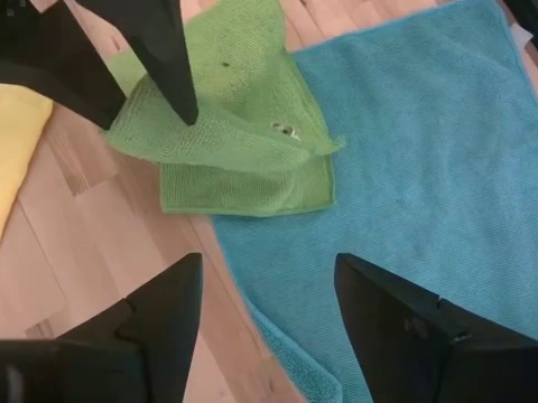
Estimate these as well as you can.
Prompt: Determine how far the end effector tips are from the green towel near (244, 161). [cm]
Response: ~13 centimeters

Prompt: How much space is there between your fingertips and the cloth near (458, 212), in cm?
Response: ~25 centimeters

